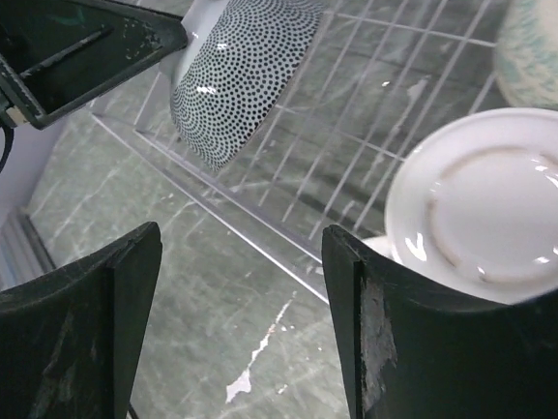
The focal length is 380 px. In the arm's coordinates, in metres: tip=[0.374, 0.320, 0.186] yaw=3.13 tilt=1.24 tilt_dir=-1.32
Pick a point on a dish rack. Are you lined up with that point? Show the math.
Dish rack: at (396, 66)
Where the gripper would land if lowered straight down: (390, 256)
Offset right in the image ~ 0.019 m
Offset up in the image ~ 0.152 m
Image right, in the arm's axes = (cos(yaw), sin(yaw)) = (cos(3.13), sin(3.13)) = (-1.000, 0.012)
Image up, in the arm's axes = (-sin(yaw), cos(yaw)) = (-0.012, -1.000)
Move = offset right * image right + offset up * image up = 0.019 * (-1.000, 0.012) + 0.152 * (-0.012, -1.000) = (-0.021, -0.152) m
Target = tip + move = (0.374, 0.320) + (-0.021, -0.152) = (0.353, 0.168) m
Length of the move = sqrt((-0.021)**2 + (-0.152)**2) = 0.153 m
Lined up (within 0.02 m)? 0.153 >= 0.02, so no
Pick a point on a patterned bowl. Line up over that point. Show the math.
Patterned bowl: at (526, 48)
Where the gripper would land if lowered straight down: (390, 256)
Offset right in the image ~ 0.101 m
Offset up in the image ~ 0.089 m
Image right, in the arm's axes = (cos(yaw), sin(yaw)) = (cos(3.13), sin(3.13)) = (-1.000, 0.012)
Image up, in the arm's axes = (-sin(yaw), cos(yaw)) = (-0.012, -1.000)
Move = offset right * image right + offset up * image up = 0.101 * (-1.000, 0.012) + 0.089 * (-0.012, -1.000) = (-0.102, -0.088) m
Target = tip + move = (0.374, 0.320) + (-0.102, -0.088) = (0.272, 0.232) m
Length of the move = sqrt((-0.102)**2 + (-0.088)**2) = 0.135 m
Lined up to begin with (within 0.02 m)? 0.135 >= 0.02, so no
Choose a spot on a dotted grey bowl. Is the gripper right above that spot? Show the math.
Dotted grey bowl: at (243, 66)
Where the gripper would land if lowered straight down: (390, 256)
Offset right in the image ~ -0.005 m
Offset up in the image ~ 0.075 m
Image right, in the arm's axes = (cos(yaw), sin(yaw)) = (cos(3.13), sin(3.13)) = (-1.000, 0.012)
Image up, in the arm's axes = (-sin(yaw), cos(yaw)) = (-0.012, -1.000)
Move = offset right * image right + offset up * image up = -0.005 * (-1.000, 0.012) + 0.075 * (-0.012, -1.000) = (0.004, -0.075) m
Target = tip + move = (0.374, 0.320) + (0.004, -0.075) = (0.378, 0.245) m
Length of the move = sqrt(0.004**2 + (-0.075)**2) = 0.075 m
Lined up (within 0.02 m)? 0.075 >= 0.02, so no
